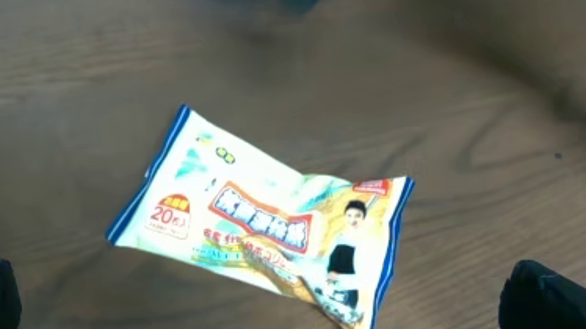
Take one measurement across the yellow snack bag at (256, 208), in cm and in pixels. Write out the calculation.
True size ≈ 21.7 cm
Endpoints: (153, 166), (392, 265)
Size in pixels = √((392 − 153)² + (265 − 166)²) = 259 px
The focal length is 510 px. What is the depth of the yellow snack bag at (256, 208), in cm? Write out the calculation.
Depth = focal length × true size ÷ size in pixels = 510 × 21.7 ÷ 259 = 42.7 cm
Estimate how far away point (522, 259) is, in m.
0.43
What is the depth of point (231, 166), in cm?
44.1
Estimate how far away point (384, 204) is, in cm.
43.2
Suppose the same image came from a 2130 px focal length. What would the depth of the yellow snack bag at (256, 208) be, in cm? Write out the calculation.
Depth = focal length × true size ÷ size in pixels = 2130 × 21.7 ÷ 259 = 178.5 cm
